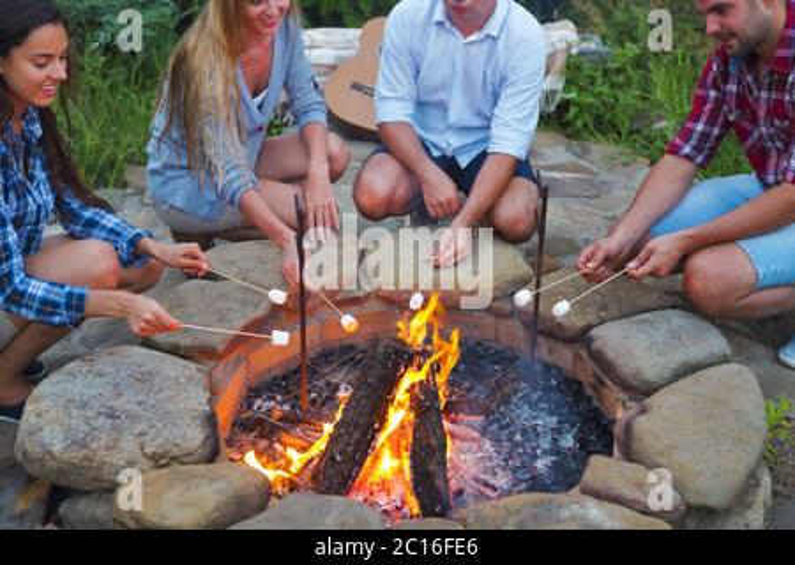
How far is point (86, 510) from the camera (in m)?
2.588
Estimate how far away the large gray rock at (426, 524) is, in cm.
243.8
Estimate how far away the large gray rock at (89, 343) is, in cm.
351.8
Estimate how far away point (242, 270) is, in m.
3.523
